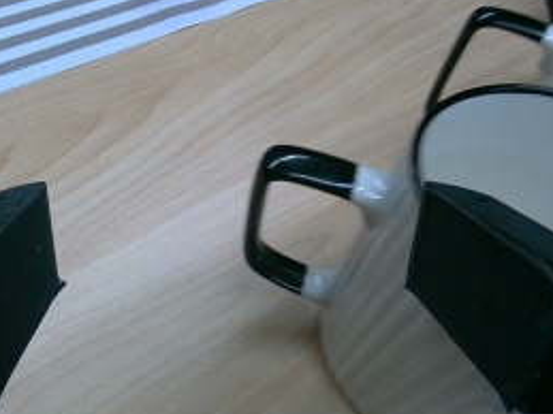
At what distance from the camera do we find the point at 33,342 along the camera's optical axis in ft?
0.544

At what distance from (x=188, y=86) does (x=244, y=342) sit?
0.527ft

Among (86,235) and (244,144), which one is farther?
(244,144)

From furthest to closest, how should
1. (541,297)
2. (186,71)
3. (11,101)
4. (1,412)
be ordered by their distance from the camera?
1. (186,71)
2. (11,101)
3. (1,412)
4. (541,297)

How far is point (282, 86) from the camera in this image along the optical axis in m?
0.290

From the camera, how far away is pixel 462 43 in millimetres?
213

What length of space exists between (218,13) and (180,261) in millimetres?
204

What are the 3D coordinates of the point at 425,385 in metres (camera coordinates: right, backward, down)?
(0.043, -0.141, 0.052)

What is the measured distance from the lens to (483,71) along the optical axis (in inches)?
13.33

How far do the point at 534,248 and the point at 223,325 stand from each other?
131 mm

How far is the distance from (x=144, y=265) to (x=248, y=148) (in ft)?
0.296

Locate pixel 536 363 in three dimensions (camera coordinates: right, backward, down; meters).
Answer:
(0.039, -0.076, 0.024)

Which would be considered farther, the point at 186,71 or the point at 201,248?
the point at 186,71

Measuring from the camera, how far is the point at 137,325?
0.179m

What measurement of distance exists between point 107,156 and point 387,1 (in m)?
0.260

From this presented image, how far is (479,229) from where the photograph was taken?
0.087 meters

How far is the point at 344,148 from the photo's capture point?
26.5cm

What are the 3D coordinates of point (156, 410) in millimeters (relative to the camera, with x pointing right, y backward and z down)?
(-43, -161, 74)

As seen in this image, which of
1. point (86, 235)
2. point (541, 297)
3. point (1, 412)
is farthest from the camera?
point (86, 235)

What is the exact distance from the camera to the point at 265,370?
179mm

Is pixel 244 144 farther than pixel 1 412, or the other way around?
pixel 244 144

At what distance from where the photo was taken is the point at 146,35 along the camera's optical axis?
0.298m

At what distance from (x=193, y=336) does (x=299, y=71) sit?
18.9 centimetres
